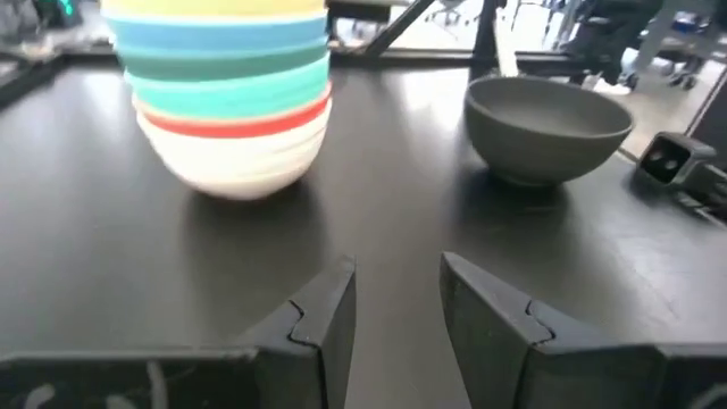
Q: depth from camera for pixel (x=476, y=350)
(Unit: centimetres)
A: Roughly 8.0 cm.
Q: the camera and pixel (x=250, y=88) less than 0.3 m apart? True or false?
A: True.
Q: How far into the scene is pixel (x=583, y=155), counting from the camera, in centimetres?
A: Roughly 29.2 cm.
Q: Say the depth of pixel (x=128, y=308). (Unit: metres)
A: Roughly 0.223 m.
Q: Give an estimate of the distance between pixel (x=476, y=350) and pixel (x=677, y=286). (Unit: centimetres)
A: Roughly 27.3 cm.
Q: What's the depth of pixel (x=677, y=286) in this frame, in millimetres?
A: Roughly 263 mm.
